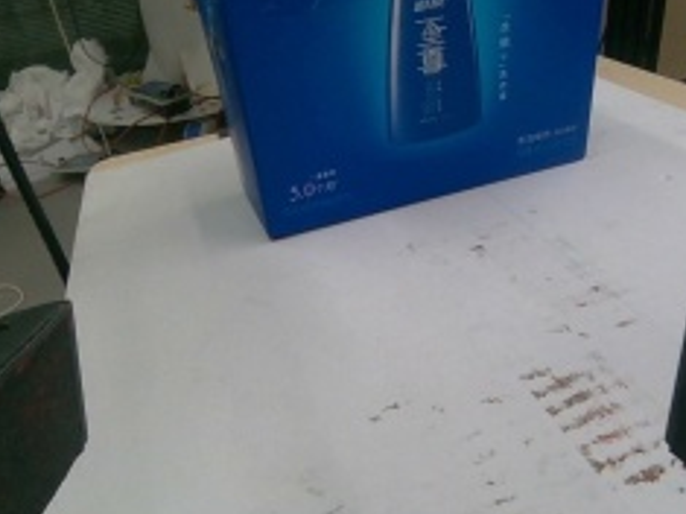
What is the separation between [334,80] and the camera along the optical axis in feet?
1.300

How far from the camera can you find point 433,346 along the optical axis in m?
0.321

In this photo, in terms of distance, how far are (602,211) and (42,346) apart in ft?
1.305

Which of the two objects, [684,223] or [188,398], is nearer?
[188,398]

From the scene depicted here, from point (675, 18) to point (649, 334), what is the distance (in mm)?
2331

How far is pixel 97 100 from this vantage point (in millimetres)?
2952

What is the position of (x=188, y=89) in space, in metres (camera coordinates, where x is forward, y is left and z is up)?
(2.869, 0.700, 0.755)

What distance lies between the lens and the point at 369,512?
240 millimetres

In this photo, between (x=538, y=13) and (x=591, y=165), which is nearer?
(x=538, y=13)

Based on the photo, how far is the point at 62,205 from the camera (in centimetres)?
244.3

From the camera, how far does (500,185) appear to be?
0.468 m

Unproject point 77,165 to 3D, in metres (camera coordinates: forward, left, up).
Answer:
(2.761, 1.171, 0.404)

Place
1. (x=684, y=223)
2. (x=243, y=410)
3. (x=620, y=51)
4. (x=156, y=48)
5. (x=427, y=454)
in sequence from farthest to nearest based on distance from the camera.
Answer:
1. (x=156, y=48)
2. (x=620, y=51)
3. (x=684, y=223)
4. (x=243, y=410)
5. (x=427, y=454)

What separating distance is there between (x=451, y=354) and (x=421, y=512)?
0.093 m

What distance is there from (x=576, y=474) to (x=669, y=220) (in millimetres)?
216

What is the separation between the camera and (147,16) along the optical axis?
286.2 cm

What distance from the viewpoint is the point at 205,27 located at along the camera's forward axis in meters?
0.411
